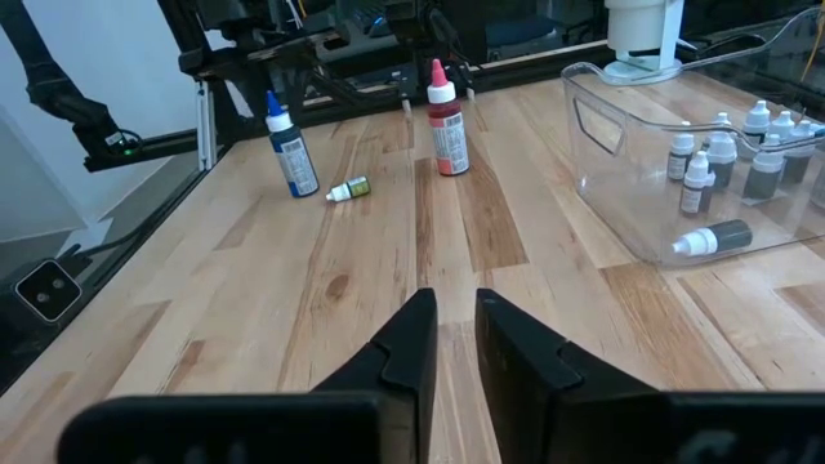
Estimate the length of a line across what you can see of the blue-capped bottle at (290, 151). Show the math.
Real size ~ 12.1 cm
Opposite edges: (269, 92), (307, 195)
Apparent size = sqrt((307 - 269)**2 + (195 - 92)**2) = 110 px
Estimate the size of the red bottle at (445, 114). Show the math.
Real size ~ 12.1 cm
Opposite edges: (436, 59), (455, 175)
Apparent size = sqrt((455 - 436)**2 + (175 - 59)**2) = 118 px
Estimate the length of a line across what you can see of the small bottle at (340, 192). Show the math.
Real size ~ 4.8 cm
Opposite edges: (326, 197), (367, 183)
Apparent size = sqrt((367 - 326)**2 + (197 - 183)**2) = 43 px
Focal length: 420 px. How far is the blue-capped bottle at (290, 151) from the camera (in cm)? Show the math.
Distance = focal length * real size / apparent size = 420 * 12.1 / 110 = 46.2 cm
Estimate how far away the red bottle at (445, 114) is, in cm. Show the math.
Distance = focal length * real size / apparent size = 420 * 12.1 / 118 = 43.1 cm
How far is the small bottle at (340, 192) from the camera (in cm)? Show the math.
Distance = focal length * real size / apparent size = 420 * 4.8 / 43 = 46.9 cm
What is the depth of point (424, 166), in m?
0.498
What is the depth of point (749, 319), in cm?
24.1
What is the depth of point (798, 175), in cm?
30.7
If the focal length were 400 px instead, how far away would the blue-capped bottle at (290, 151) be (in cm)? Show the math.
Distance = focal length * real size / apparent size = 400 * 12.1 / 110 = 44.0 cm
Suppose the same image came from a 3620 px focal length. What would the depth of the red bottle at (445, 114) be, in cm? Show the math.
Distance = focal length * real size / apparent size = 3620 * 12.1 / 118 = 371.2 cm
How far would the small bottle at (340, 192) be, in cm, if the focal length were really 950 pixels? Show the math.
Distance = focal length * real size / apparent size = 950 * 4.8 / 43 = 106.0 cm
